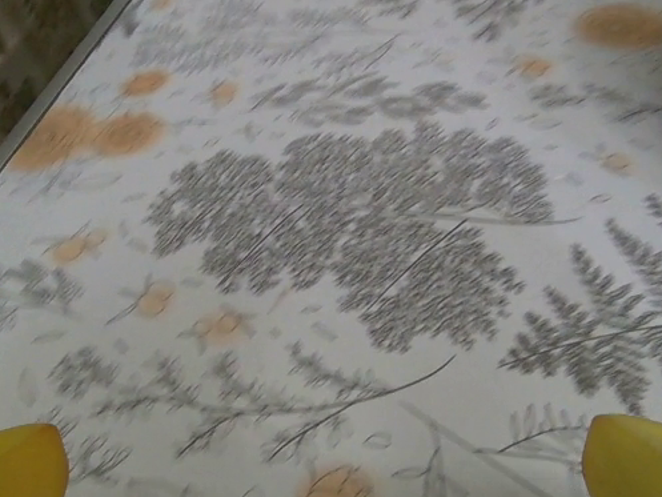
depth offset the spot at pixel (28, 357) relative to the spot at pixel (91, 484) = 3 cm
depth reading for the spot at pixel (638, 415) = 15 cm
the spot at pixel (179, 401) or the spot at pixel (33, 307) in front = the spot at pixel (179, 401)
camera-to-spot at pixel (36, 212) distance = 22 cm
camera-to-spot at pixel (200, 77) distance = 26 cm
